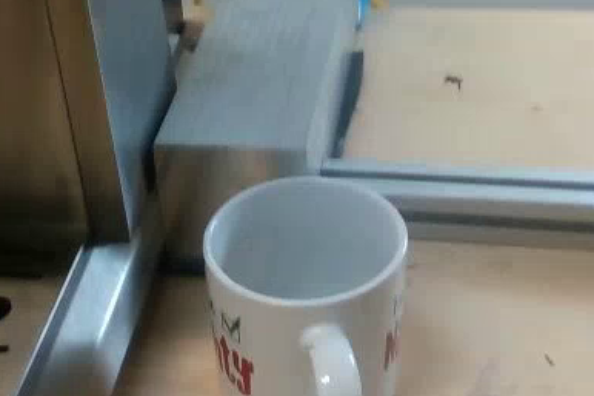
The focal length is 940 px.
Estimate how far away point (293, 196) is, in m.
0.405
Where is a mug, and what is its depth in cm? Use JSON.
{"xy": [302, 308], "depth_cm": 34.8}
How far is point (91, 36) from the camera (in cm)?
38.2
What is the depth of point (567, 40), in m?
0.641
